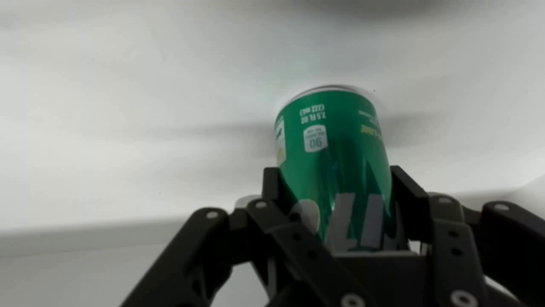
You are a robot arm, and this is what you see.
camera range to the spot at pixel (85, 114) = 165 millimeters.
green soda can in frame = Yes.
